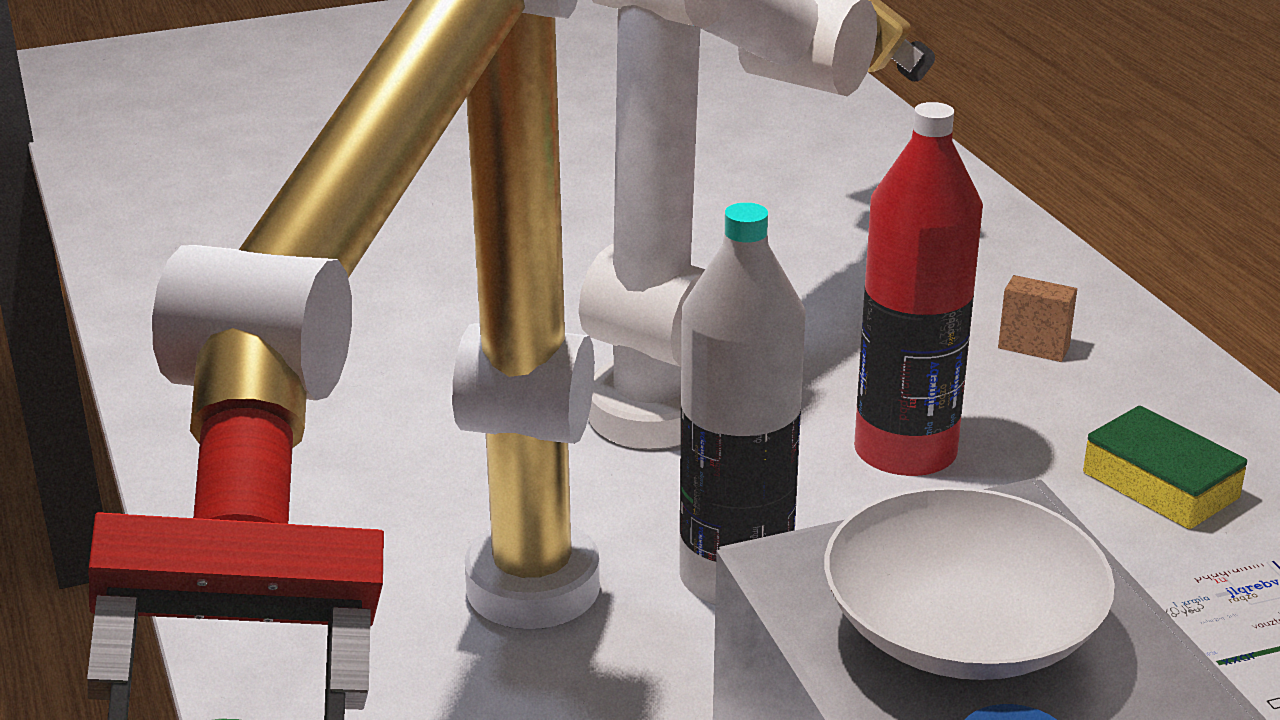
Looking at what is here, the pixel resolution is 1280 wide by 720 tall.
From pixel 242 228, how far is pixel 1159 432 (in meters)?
0.96

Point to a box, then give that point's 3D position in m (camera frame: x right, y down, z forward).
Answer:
[1037, 318], at (0.362, -0.038, 1.702)

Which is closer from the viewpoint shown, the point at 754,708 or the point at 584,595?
the point at 754,708

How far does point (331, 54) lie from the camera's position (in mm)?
2357

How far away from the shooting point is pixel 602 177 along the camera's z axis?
6.725 feet

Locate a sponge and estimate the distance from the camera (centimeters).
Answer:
[1165, 466], 150.1 centimeters

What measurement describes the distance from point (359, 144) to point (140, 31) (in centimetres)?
328.5

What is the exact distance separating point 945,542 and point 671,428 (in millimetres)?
429

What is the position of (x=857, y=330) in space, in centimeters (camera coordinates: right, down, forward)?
(20.5, -2.8, 176.4)

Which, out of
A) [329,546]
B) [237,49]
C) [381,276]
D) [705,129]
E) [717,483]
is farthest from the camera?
[237,49]

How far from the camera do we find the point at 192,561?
907 mm

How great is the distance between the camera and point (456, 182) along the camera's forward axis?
6.693 feet

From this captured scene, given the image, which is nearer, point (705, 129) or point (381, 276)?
point (381, 276)

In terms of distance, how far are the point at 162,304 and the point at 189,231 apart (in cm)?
97.9

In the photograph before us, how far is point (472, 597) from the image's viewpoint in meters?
1.40

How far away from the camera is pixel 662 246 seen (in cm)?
151.7

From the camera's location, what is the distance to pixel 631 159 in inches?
58.53

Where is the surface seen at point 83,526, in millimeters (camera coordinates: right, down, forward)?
(-716, 214, 2403)

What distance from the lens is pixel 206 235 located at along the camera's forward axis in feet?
6.35
